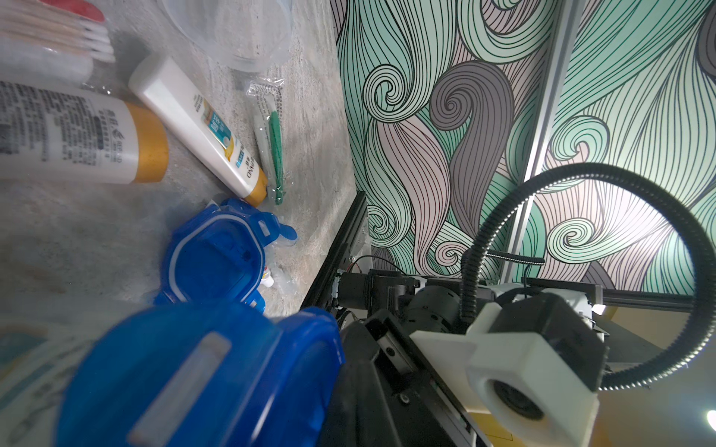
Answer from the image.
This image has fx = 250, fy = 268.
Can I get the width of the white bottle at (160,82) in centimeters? I'd put it at 2.9 centimeters.
